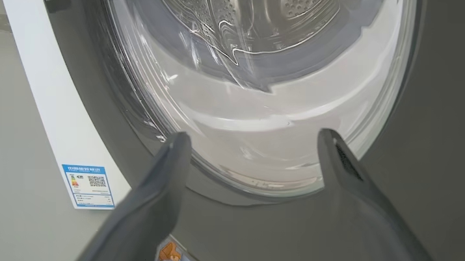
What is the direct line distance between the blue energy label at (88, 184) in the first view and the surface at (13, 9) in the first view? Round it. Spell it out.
Twenty-nine centimetres.
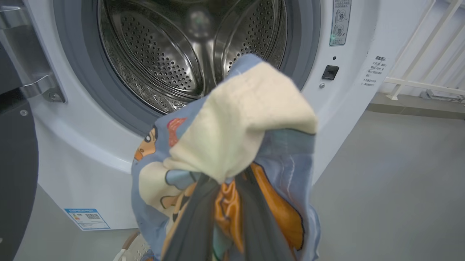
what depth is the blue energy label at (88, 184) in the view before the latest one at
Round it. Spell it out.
Fifty-five centimetres.
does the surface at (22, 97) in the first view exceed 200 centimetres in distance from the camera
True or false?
False.
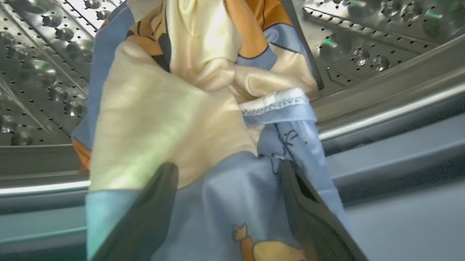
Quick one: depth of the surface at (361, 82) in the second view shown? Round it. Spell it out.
Twenty-seven centimetres.
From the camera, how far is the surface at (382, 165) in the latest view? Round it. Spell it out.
Eleven centimetres.
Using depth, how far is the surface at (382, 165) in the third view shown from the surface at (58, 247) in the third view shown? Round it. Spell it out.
Fourteen centimetres.
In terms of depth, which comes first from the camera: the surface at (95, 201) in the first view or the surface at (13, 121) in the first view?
The surface at (95, 201) in the first view.
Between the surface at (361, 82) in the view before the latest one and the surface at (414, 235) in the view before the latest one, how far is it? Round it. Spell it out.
Sixty-three centimetres.
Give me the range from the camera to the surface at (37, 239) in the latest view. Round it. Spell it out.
Eleven centimetres.
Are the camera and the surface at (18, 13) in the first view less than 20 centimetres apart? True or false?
False.
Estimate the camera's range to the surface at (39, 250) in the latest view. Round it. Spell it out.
Eleven centimetres.
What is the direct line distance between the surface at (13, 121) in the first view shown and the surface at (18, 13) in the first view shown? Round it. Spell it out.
Fifty-two centimetres.
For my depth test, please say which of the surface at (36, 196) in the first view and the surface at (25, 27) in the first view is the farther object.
The surface at (36, 196) in the first view.
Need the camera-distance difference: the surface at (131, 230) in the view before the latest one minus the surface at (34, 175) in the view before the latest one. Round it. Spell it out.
Twenty-five centimetres.
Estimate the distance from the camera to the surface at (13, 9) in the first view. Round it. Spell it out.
Thirty-six centimetres.
